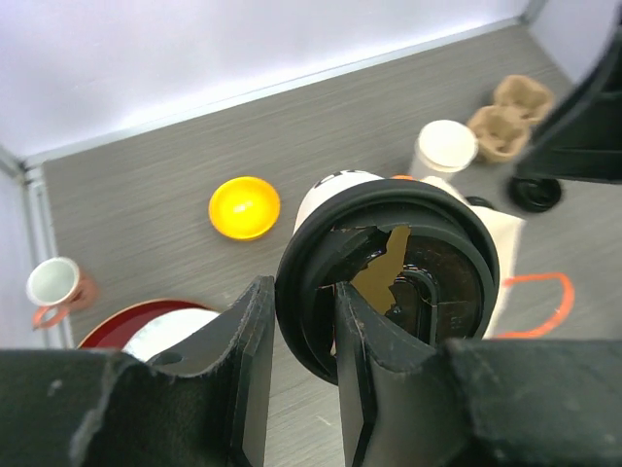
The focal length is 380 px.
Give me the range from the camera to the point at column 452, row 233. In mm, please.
130

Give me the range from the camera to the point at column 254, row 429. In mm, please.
88

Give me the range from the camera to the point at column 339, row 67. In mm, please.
835

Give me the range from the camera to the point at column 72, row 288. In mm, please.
531

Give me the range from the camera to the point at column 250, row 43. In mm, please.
712

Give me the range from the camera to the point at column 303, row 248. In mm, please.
139

